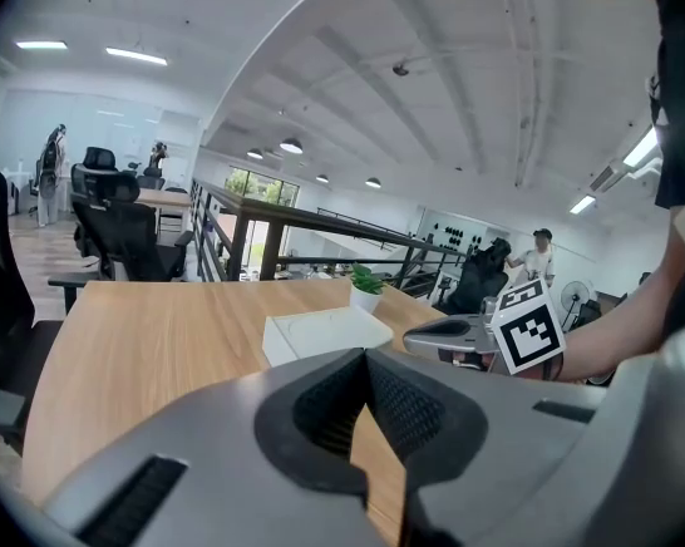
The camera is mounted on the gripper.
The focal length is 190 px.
Identify whichever of point [388, 297] and point [353, 133] lies farther from the camera.
[1] point [353, 133]
[2] point [388, 297]
Answer: 1
Identify whichever of point [530, 330] and point [509, 218] lies farther from the camera.
[1] point [530, 330]
[2] point [509, 218]
Answer: 2
Identify whichever of point [497, 128] and point [410, 218] lies farther from the camera.
[1] point [410, 218]
[2] point [497, 128]
Answer: 1
Quick one: depth of point [265, 270]?
[1] 1.58 metres
[2] 0.84 metres
Answer: 2
